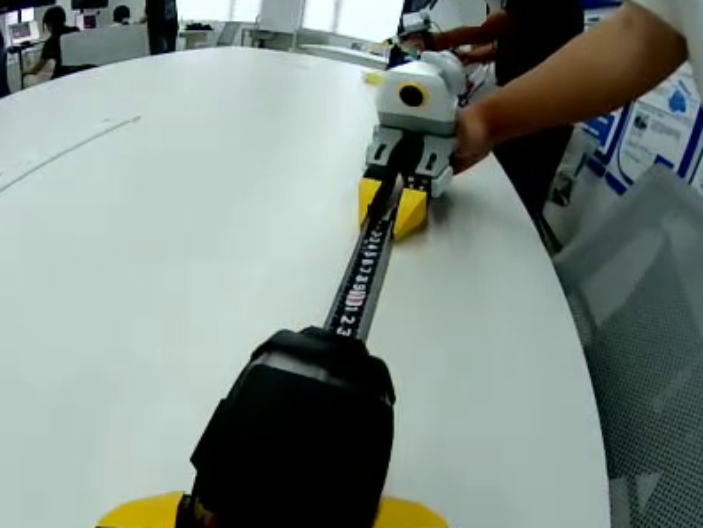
The spot at column 105, row 192 and the spot at column 254, row 40: how much farther off is the second one? Answer in cm. Format: JSON
=> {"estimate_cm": 445.4}
The spot at column 34, row 491 and the spot at column 526, row 260: how much farther off is the second one? Answer in cm. Format: JSON
=> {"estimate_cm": 28.0}
The spot at column 453, row 472 and the spot at column 386, row 171: how much farther off is the second one? Answer in cm. Format: JSON
=> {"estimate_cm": 17.5}
I'd like to know the distance between the spot at column 34, row 491 and the spot at column 526, row 260. Answer in cm. Format: JSON
=> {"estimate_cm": 43.3}
What distance separates the spot at column 464, row 397 from the camera? Answer in cm. Format: JSON
=> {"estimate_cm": 20.0}
So how far is the spot at column 386, row 171 from the spot at column 105, row 192? Answer in cm. Format: JSON
=> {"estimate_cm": 25.2}
